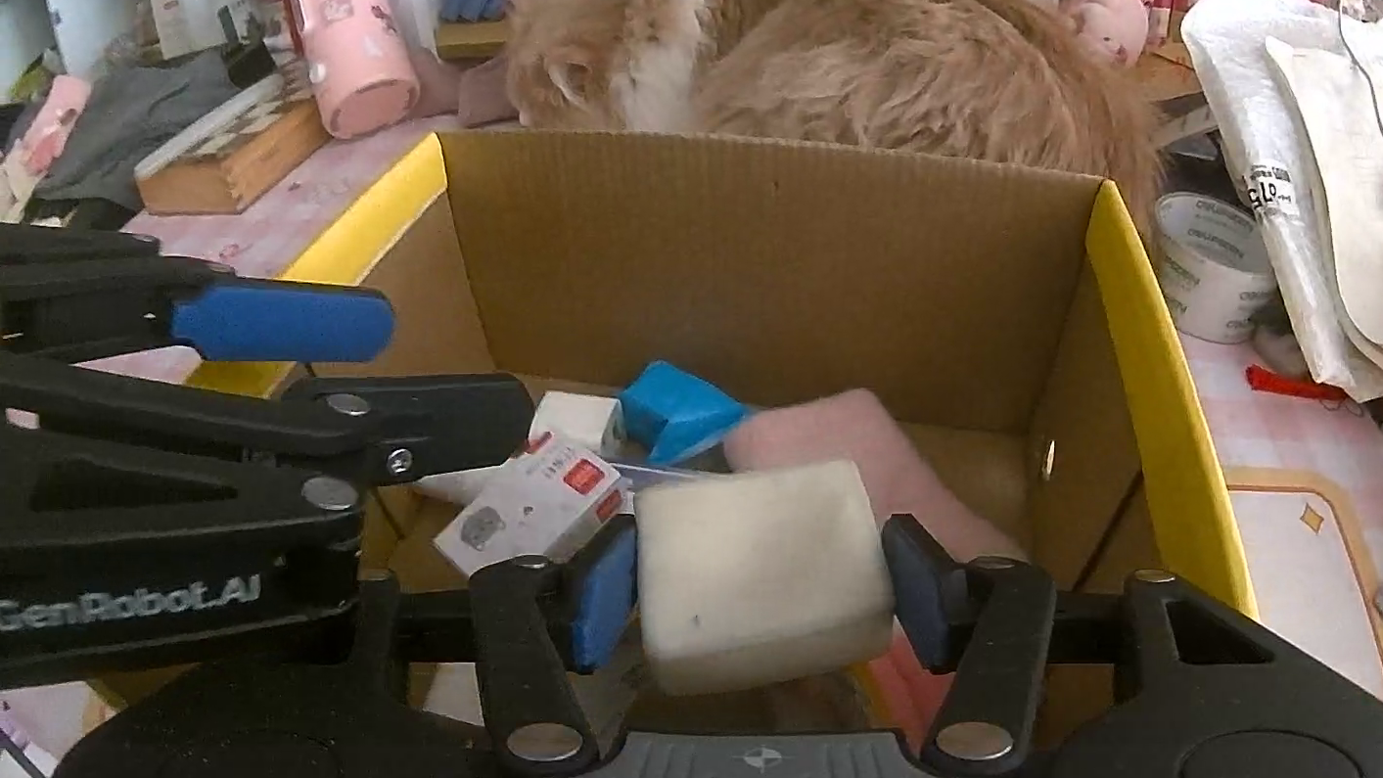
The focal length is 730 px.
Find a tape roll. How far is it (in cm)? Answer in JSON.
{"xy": [1214, 271], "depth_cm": 30.8}
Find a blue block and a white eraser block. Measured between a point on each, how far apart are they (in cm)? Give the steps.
Blue block: at (675, 412), depth: about 25.9 cm
White eraser block: at (762, 571), depth: about 12.2 cm
Gap in the image plane: about 3.4 cm
Depth gap = 25.9 - 12.2 = 13.7 cm
Distance = sqrt(gap in the image plane^2 + depth gap^2) = sqrt(3.4^2 + 13.7^2) = 14.1 cm
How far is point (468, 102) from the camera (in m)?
0.520
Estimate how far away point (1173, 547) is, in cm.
12.5
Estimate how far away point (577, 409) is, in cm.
25.7
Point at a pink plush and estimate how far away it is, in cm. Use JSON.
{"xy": [1105, 10], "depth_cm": 46.7}
